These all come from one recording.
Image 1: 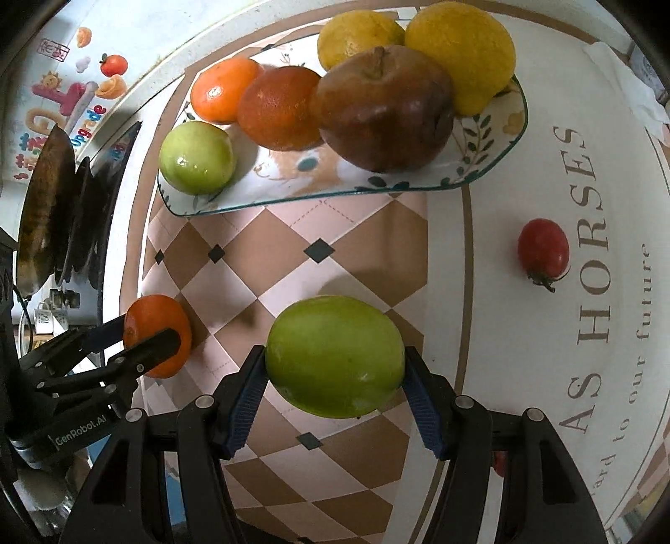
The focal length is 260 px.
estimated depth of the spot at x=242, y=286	164 mm.
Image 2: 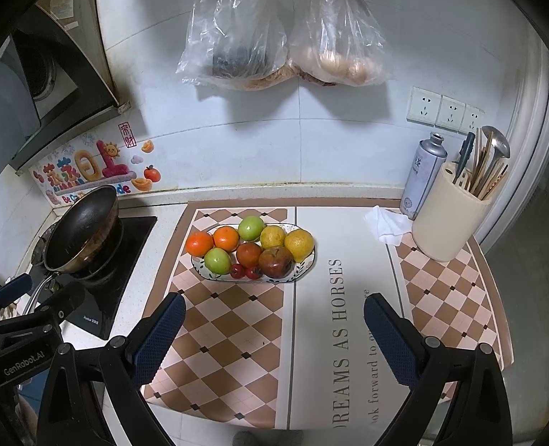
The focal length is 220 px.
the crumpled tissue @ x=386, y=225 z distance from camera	511 mm.
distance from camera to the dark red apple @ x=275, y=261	409 mm.
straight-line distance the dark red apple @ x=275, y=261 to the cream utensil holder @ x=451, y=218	384 mm.
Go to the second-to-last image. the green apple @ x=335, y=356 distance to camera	88 mm.
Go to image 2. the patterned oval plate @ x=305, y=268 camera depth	438 mm.
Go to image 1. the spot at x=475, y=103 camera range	95 mm.
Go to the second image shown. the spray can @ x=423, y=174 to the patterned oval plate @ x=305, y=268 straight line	365 mm.
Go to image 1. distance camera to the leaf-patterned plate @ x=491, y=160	91 mm.
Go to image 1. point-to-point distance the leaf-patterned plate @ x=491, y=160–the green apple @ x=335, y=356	107 mm.
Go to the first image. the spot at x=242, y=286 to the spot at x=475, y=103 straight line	179 mm.
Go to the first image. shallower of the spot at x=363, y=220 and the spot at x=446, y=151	The spot at x=446, y=151.
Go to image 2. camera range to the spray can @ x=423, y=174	438 mm.
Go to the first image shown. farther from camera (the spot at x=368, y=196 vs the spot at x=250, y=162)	The spot at x=250, y=162.
